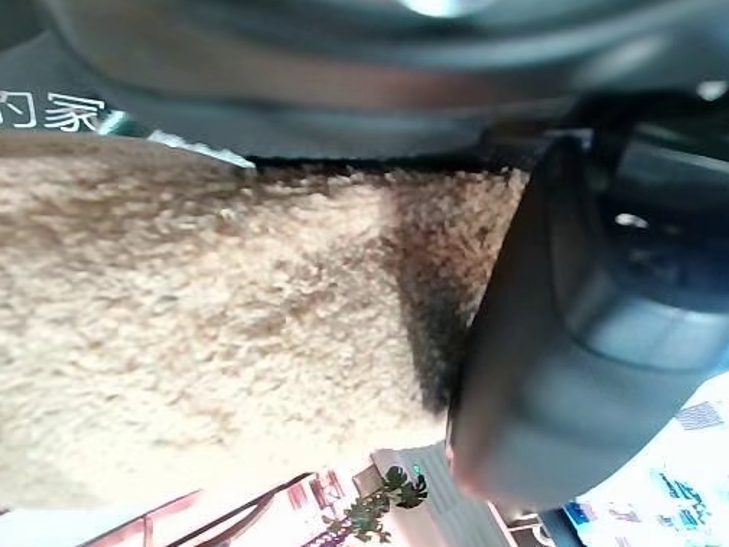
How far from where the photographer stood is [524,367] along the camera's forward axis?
0.066 meters

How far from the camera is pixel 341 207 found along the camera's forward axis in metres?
0.077

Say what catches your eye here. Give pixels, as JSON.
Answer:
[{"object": "cloth", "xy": [166, 312]}]

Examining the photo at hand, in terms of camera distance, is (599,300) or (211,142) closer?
(599,300)

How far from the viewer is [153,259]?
81mm

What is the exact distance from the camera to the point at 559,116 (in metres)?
0.061

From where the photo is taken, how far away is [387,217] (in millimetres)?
78

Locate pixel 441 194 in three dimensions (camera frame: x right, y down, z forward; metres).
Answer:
(0.014, -0.014, 0.079)

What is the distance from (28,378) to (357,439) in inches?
2.35

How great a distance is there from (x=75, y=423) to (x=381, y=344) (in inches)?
2.30

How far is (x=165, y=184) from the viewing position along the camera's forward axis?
0.266 feet

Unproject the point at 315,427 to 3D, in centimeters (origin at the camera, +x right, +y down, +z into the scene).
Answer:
(-1.0, 3.1, 8.8)

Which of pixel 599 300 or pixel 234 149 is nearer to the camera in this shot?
pixel 599 300

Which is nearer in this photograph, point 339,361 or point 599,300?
point 599,300

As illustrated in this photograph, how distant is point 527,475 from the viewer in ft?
0.252

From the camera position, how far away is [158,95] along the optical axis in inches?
2.65

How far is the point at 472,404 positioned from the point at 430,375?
0.012m
